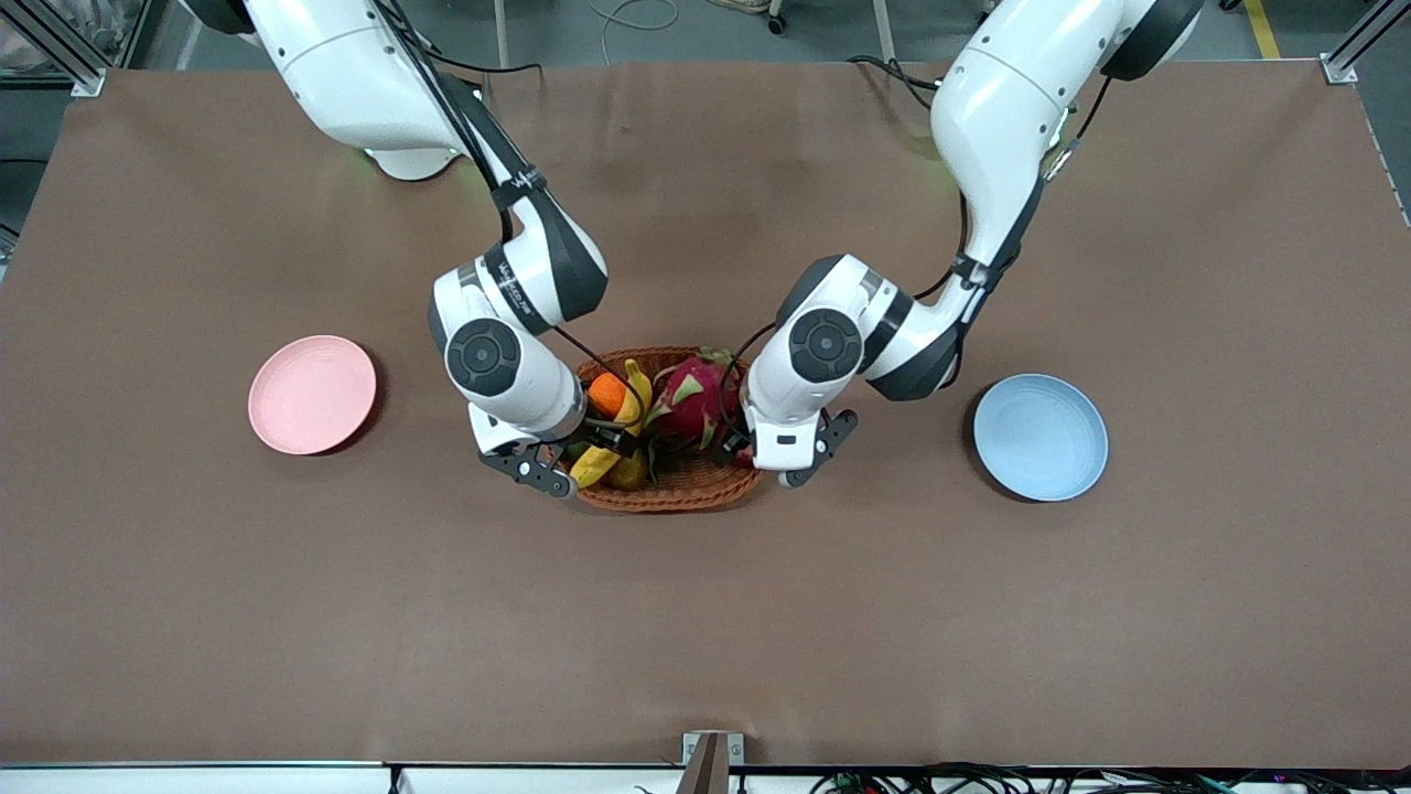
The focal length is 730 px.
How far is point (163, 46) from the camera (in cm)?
247.2
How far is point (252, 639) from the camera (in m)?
1.03
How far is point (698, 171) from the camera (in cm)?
128.3
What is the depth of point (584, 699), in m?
0.99
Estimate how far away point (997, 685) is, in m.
0.99
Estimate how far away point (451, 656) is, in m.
1.01
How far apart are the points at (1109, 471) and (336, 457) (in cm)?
116.4
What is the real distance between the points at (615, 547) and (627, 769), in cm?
29.2
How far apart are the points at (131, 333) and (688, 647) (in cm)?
104.2
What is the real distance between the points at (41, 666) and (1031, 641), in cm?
137.2
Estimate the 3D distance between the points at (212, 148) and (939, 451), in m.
1.39
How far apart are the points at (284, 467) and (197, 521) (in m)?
0.14
